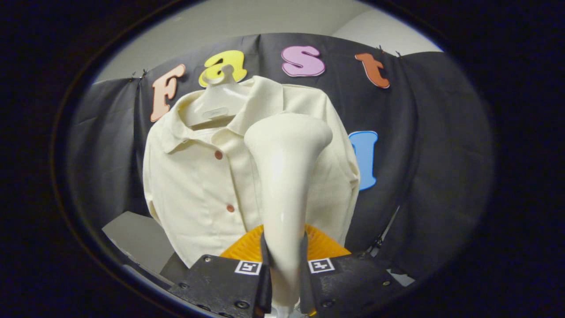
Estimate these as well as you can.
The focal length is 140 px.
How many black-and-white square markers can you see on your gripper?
Two.
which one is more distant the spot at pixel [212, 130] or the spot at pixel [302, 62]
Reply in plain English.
Of the spot at pixel [212, 130] and the spot at pixel [302, 62], the camera is farther from the spot at pixel [302, 62].
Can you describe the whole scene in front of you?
My gripper is holding up a smooth white object with a flared top, in front of a cream collared shirt with reddish-brown buttons. Behind the shirt is a black cloth backdrop with colourful letters on it. The view is round, with dark edges, like that of a fisheye lens.
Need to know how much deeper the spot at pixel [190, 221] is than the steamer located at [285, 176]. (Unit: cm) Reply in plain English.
Subtracting the depth of the steamer located at [285, 176] from that of the spot at pixel [190, 221] gives 10 centimeters.
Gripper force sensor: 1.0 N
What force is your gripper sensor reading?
My gripper force sensor reads 1.0 N.
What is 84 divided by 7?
84 divided by 7 is 12.
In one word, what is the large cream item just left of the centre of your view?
Shirt.
